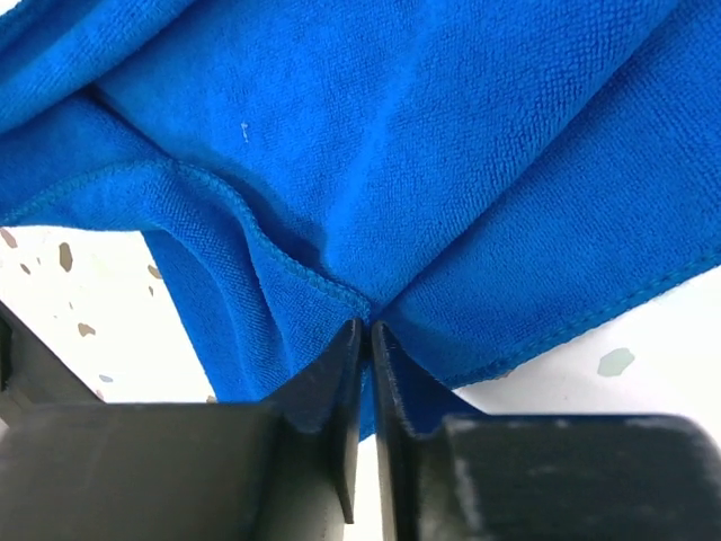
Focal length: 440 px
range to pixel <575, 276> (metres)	0.124
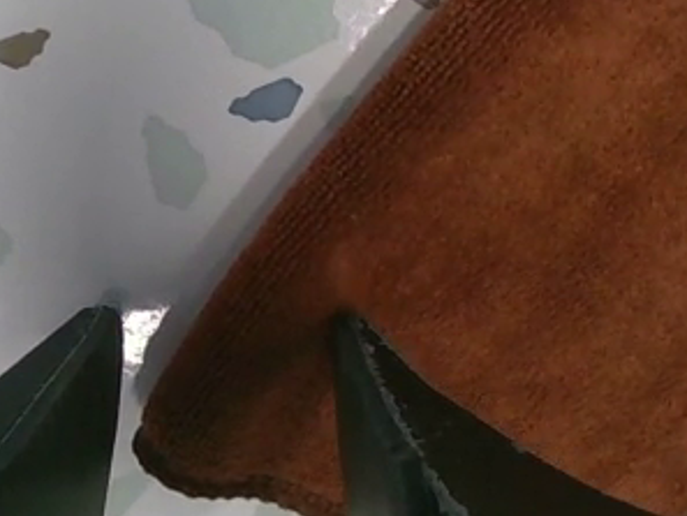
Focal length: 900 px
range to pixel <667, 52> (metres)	0.142
